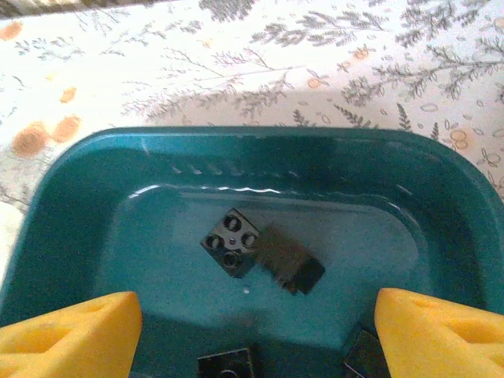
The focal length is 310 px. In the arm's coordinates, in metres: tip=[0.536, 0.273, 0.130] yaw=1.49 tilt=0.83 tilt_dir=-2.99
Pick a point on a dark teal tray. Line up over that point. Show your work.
Dark teal tray: at (237, 138)
Spot straight below the gripper: (298, 305)
Offset right in the image ≈ -0.020 m
Offset up in the image ≈ 0.084 m
Image right, in the arm's axes = (cos(yaw), sin(yaw)) = (cos(1.49), sin(1.49)) = (0.081, 0.997)
Image up, in the arm's axes = (-sin(yaw), cos(yaw)) = (-0.997, 0.081)
Move = offset right · image right + offset up · image up = -0.020 · (0.081, 0.997) + 0.084 · (-0.997, 0.081) = (-0.085, -0.013) m
Target = tip + move = (0.536, 0.273) + (-0.085, -0.013) = (0.451, 0.260) m
Distance to move = √((-0.085)² + (-0.013)²) = 0.086 m
Lined up before moving (within 0.02 m)? 0.086 ≥ 0.02, so no
